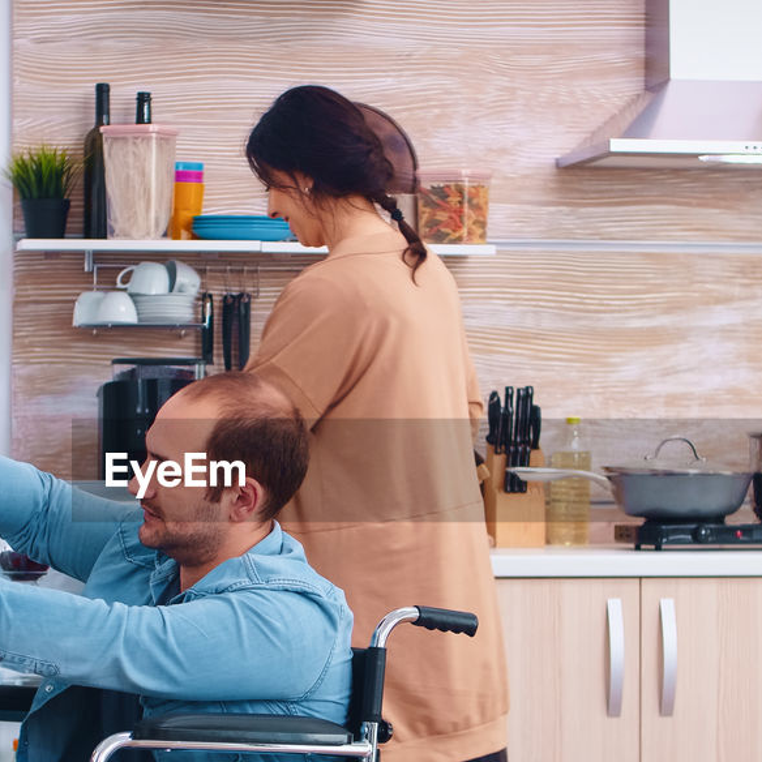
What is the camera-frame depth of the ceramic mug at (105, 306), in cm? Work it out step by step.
Edge pixels: (73, 310), (136, 308)
Physical span across the line of sight ≈ 13.3 cm
Span in pixels = √((136 − 73)² + (310 − 308)²) = 63 px
Focal length ≈ 1420 px
Distance = focal length × physical span ÷ span in pixels = 1420 × 13.3 ÷ 63 = 299.8 cm
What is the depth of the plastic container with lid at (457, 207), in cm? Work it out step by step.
Edge pixels: (452, 171), (452, 244)
Physical span across the line of sight ≈ 16.3 cm
Span in pixels = 244 − 171 = 73 px
Distance = focal length × physical span ÷ span in pixels = 1420 × 16.3 ÷ 73 = 317.1 cm
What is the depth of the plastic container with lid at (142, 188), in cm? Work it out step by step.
Edge pixels: (138, 123), (138, 240)
Physical span across the line of sight ≈ 24.9 cm
Span in pixels = 240 − 123 = 117 px
Distance = focal length × physical span ÷ span in pixels = 1420 × 24.9 ÷ 117 = 302.2 cm
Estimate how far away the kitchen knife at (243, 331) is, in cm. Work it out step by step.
Edge pixels: (244, 292), (242, 368)
Physical span across the line of sight ≈ 17.0 cm
Span in pixels = √((244 − 242)² + (368 − 292)²) = 76 px
Distance = focal length × physical span ÷ span in pixels = 1420 × 17.0 ÷ 76 = 317.6 cm
